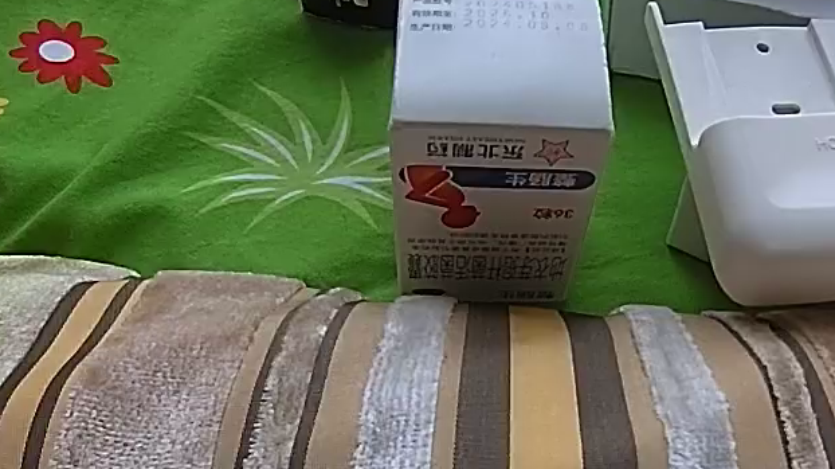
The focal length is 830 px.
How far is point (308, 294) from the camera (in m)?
0.157
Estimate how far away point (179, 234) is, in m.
0.200
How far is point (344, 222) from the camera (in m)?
0.210
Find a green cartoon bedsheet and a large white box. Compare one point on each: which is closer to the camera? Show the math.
Green cartoon bedsheet: pixel (93, 67), depth ≈ 22.9 cm
Large white box: pixel (504, 93), depth ≈ 14.8 cm
Comparison: 14.8 < 22.9
Closer: large white box
